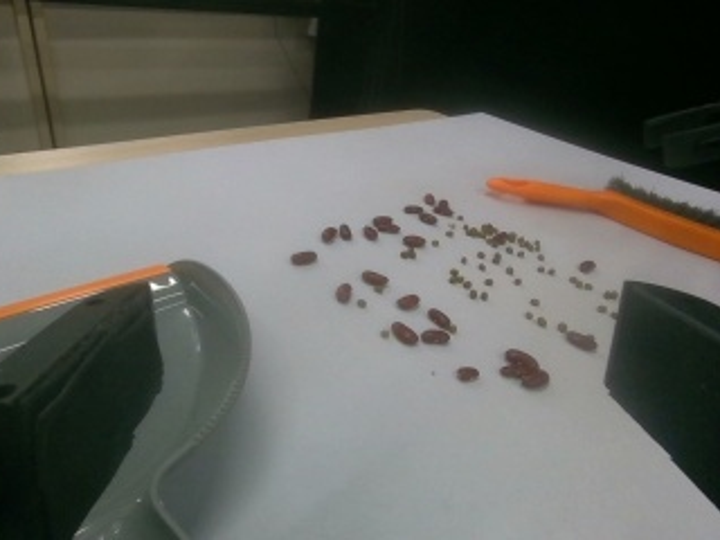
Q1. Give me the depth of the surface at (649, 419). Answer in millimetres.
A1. The surface at (649, 419) sits about 84 millimetres away.

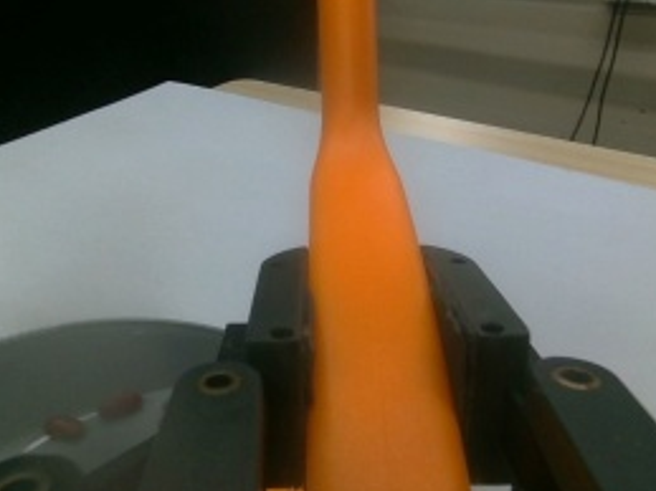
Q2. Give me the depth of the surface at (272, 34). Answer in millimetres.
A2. The surface at (272, 34) sits about 1264 millimetres away.

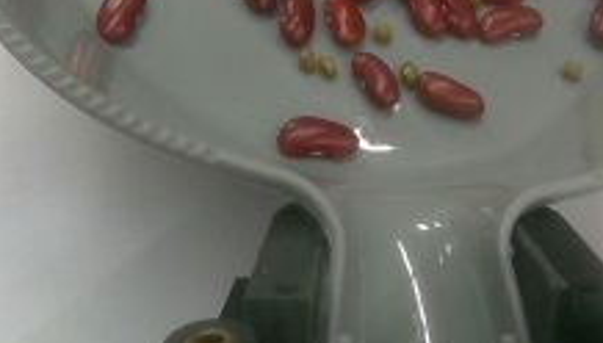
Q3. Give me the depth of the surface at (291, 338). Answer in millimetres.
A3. The surface at (291, 338) sits about 71 millimetres away.

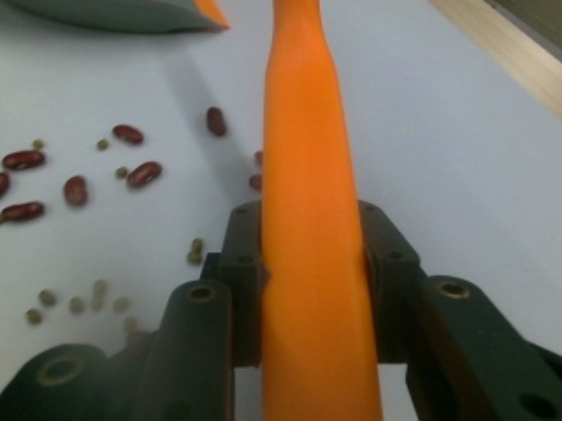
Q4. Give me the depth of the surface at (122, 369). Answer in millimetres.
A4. The surface at (122, 369) sits about 61 millimetres away.

